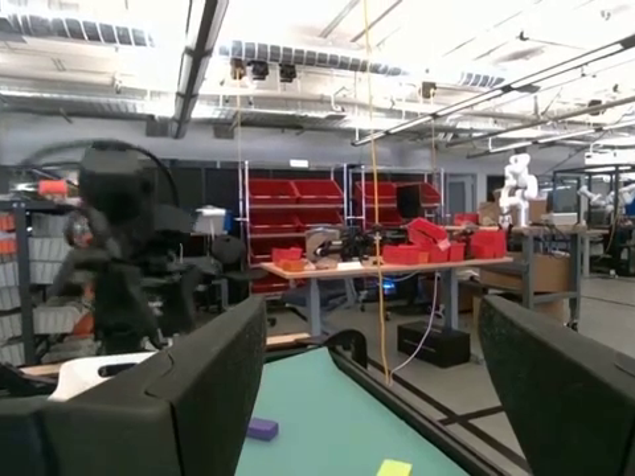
farther from lens, pixel (x=634, y=177) or pixel (x=11, y=61):
pixel (x=634, y=177)
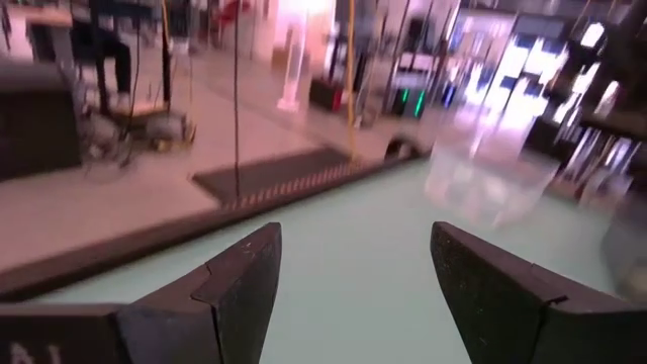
farther from lens, pixel (x=212, y=161) or pixel (x=501, y=93):
pixel (x=501, y=93)
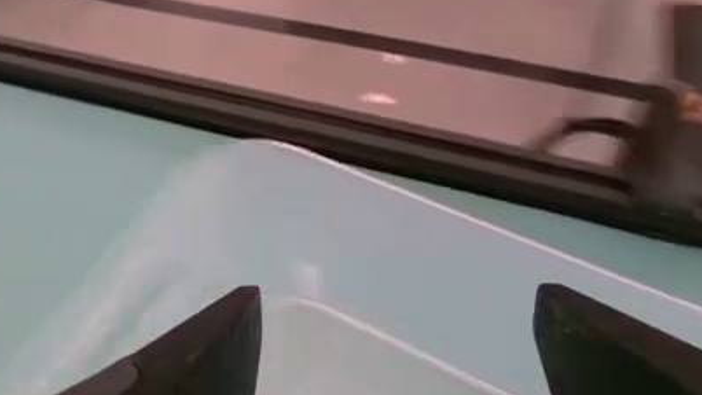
farther from lens, pixel (x=48, y=168) or pixel (x=206, y=18):
pixel (x=206, y=18)
